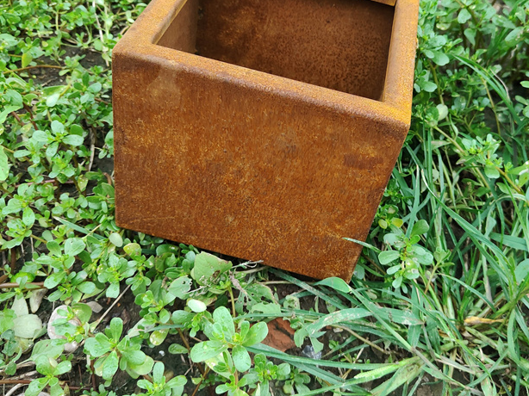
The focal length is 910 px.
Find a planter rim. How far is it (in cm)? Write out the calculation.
Location: (268, 81)
Edges: (149, 3), (413, 55)
Size in the image = √((413 - 149)² + (55 - 3)²) = 269 px
Actual size ≈ 19.0 cm
Distance = focal length × actual size / size in the image = 910 × 19.0 / 269 = 64.3 cm
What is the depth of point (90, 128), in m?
0.780
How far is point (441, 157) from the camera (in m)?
0.791
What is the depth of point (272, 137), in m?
0.617
